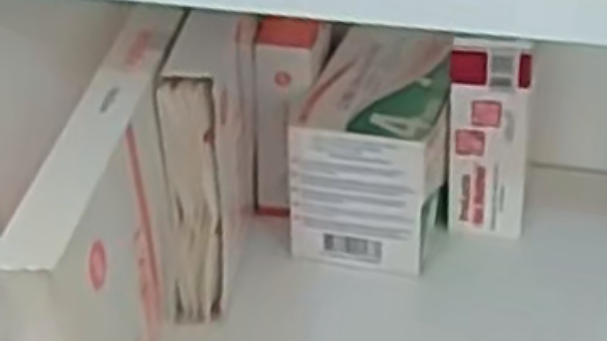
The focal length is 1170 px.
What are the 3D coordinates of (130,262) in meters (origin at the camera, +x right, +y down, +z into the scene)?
(-0.071, 0.038, 0.486)

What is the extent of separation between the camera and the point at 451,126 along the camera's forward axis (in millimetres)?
612

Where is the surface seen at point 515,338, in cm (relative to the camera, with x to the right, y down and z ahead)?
(11.9, 9.4, 64.5)

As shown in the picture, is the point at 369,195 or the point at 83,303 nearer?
the point at 83,303

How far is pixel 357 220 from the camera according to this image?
0.603 metres

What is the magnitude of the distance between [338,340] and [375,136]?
126 mm

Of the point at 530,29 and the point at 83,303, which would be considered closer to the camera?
the point at 83,303

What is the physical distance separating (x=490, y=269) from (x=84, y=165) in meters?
0.269

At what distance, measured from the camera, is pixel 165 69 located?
1.741 ft

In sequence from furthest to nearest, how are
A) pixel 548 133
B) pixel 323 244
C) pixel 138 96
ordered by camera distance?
1. pixel 548 133
2. pixel 323 244
3. pixel 138 96

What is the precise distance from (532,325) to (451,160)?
0.106m

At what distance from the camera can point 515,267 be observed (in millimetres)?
643

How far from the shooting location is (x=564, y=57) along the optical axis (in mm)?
695

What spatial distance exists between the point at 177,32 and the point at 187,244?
100mm

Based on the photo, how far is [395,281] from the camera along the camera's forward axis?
0.640 meters

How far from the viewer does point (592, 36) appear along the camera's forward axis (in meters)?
0.526

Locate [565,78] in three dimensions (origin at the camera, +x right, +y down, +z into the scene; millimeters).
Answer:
(158, -56, 697)

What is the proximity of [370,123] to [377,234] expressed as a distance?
0.195ft

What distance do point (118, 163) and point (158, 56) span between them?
0.296 feet

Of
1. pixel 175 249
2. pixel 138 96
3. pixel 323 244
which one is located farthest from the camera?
pixel 323 244

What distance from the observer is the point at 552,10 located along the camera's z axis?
1.729 feet

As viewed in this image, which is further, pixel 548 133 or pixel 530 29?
pixel 548 133

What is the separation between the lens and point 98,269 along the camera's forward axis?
44.6 cm
